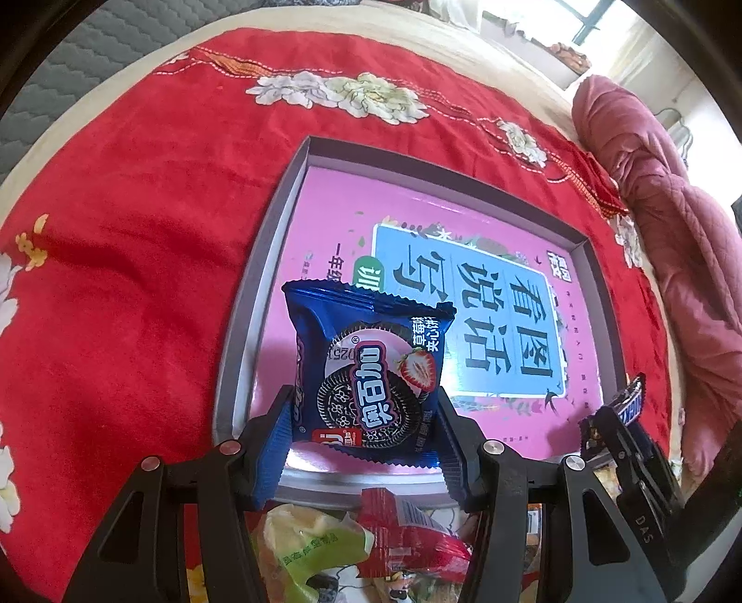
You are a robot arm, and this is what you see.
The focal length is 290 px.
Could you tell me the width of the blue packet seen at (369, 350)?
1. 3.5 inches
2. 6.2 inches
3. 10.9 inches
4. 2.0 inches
4
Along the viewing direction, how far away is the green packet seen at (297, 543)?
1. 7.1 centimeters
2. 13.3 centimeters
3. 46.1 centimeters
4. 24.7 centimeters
1
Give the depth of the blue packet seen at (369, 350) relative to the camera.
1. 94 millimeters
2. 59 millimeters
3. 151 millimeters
1
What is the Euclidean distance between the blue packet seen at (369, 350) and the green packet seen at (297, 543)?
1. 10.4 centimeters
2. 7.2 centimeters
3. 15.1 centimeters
2
